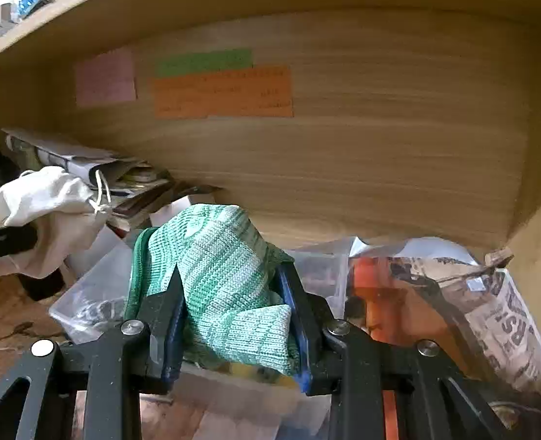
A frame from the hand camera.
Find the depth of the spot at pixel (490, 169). 0.303 m
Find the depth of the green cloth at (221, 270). 0.102 m
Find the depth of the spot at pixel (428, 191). 0.346 m
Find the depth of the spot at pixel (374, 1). 0.227 m
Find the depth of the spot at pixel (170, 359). 0.070 m
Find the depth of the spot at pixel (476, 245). 0.353 m
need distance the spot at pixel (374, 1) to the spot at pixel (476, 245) 0.336 m
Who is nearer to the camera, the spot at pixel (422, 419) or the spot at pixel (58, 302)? the spot at pixel (422, 419)
